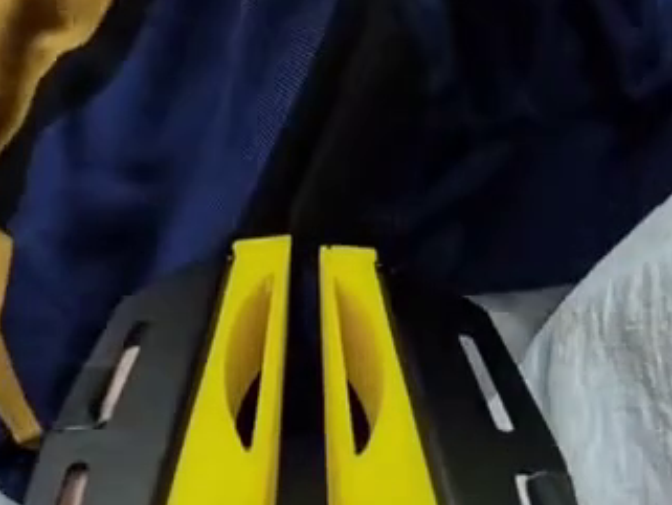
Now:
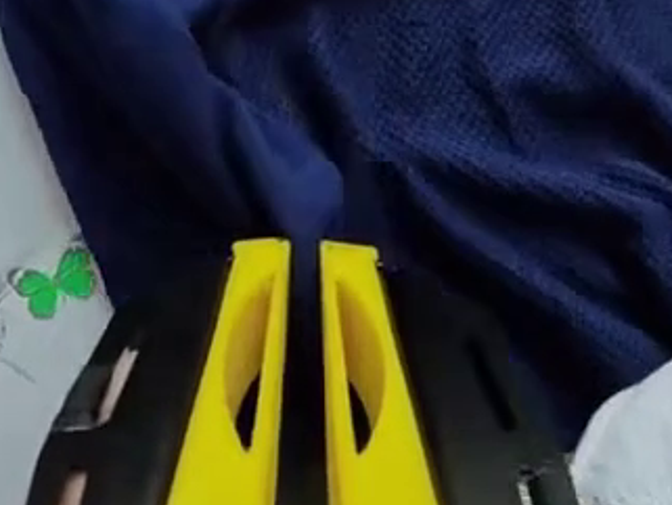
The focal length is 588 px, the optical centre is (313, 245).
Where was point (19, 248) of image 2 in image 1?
out of view
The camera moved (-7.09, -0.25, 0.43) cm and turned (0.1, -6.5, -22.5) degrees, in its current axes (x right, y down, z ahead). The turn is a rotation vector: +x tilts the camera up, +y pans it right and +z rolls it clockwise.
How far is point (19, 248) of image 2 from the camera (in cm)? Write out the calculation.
In image 1: out of view, so can't triangulate
Depth ~ 25.4 cm
